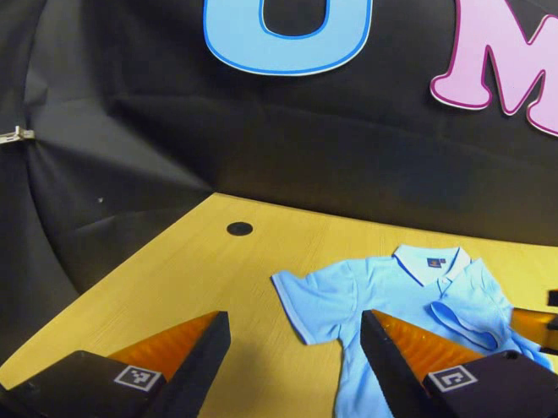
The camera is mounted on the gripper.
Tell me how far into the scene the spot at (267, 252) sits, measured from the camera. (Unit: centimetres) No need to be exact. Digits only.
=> 47
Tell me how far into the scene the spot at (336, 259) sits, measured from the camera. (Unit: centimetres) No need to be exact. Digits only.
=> 46
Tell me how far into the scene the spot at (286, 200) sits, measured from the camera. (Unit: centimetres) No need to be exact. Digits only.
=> 61
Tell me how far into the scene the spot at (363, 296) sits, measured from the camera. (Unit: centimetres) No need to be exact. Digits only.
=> 38
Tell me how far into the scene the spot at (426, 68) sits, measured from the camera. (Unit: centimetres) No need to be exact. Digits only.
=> 32
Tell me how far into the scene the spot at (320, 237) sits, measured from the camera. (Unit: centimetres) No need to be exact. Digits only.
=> 52
